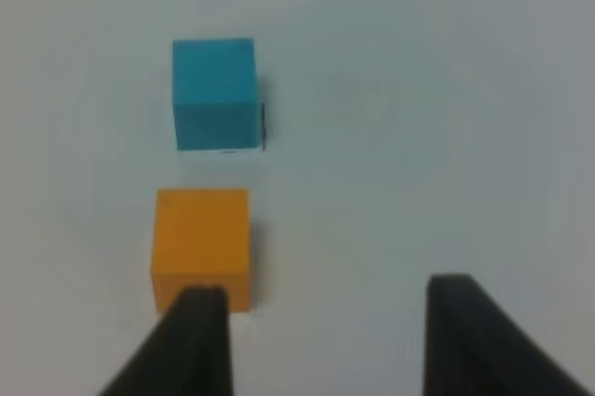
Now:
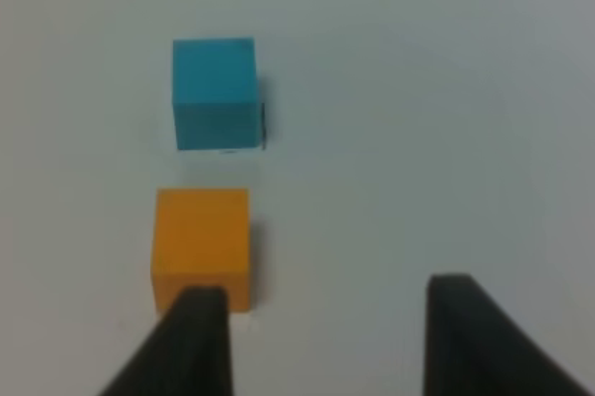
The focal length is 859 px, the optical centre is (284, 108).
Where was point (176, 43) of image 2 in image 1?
[176, 44]
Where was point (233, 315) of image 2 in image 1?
[233, 315]
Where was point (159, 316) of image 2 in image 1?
[159, 317]
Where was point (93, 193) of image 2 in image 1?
[93, 194]
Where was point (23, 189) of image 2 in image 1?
[23, 189]
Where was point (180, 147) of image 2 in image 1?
[181, 148]
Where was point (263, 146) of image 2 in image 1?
[263, 146]
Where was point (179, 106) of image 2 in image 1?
[179, 107]
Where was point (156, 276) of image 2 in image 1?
[156, 276]
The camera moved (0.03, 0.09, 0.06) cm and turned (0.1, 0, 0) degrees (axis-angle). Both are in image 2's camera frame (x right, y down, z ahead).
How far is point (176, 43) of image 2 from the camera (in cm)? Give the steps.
Same point in image 1: (176, 44)
Lens distortion: small
Corrected for the turn = (176, 44) rotated by (-0.1, 0, 0) degrees = (176, 46)
Parallax in y = 46 - 43 = 3 px, too small to triangulate
Depth ≈ 41.8 cm
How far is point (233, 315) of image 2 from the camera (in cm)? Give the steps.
Same point in image 1: (233, 315)
Lens distortion: small
Corrected for the turn = (233, 315) rotated by (-0.1, 0, 0) degrees = (233, 317)
Parallax in y = 317 - 315 = 2 px, too small to triangulate
Depth ≈ 37.4 cm
